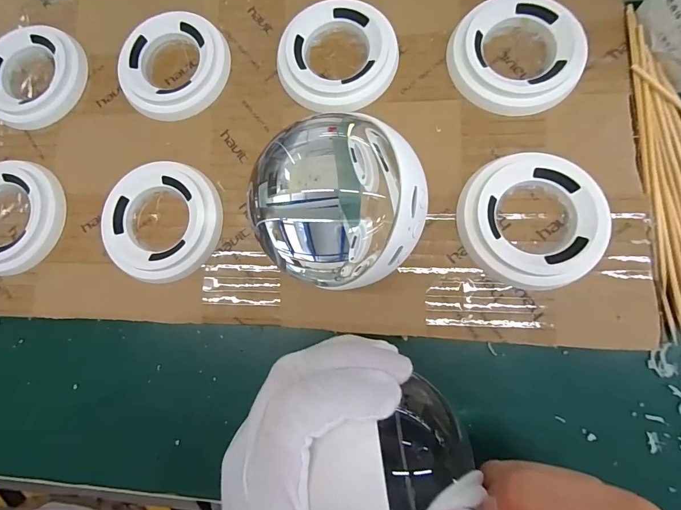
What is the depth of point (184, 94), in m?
0.227
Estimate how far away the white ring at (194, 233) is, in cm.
21.6
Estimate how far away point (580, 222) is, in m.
0.184
